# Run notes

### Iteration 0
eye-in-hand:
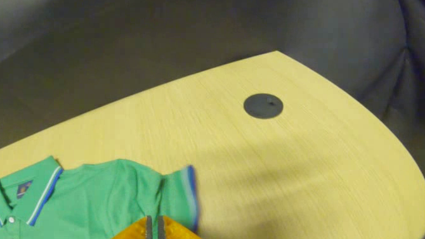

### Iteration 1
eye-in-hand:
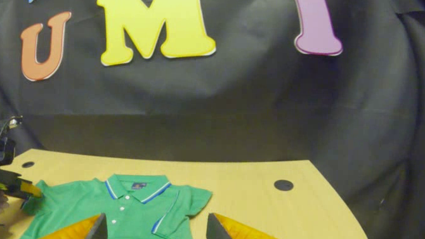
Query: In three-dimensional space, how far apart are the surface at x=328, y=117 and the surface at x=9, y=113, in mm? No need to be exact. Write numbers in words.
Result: one thousand two hundred fifteen millimetres
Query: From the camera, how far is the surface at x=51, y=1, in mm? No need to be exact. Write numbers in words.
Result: four hundred sixty-five millimetres
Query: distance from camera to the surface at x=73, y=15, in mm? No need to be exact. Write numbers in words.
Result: four hundred eighty-seven millimetres
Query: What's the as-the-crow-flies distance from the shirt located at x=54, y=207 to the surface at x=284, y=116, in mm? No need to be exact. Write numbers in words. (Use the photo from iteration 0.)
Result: three hundred thirteen millimetres
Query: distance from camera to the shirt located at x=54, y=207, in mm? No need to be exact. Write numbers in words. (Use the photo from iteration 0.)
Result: one hundred sixty-seven millimetres
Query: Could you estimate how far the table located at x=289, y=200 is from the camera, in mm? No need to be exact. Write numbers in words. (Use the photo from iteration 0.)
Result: one hundred sixty-seven millimetres
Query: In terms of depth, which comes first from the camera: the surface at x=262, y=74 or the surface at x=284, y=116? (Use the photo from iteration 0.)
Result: the surface at x=284, y=116
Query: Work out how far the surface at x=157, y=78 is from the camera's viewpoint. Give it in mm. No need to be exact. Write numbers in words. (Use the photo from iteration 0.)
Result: three hundred twenty-seven millimetres
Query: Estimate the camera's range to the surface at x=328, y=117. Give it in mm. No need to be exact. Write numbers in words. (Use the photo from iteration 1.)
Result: five hundred forty-five millimetres
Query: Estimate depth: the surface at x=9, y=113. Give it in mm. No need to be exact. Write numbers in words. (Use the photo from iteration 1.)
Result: five hundred fifty-three millimetres
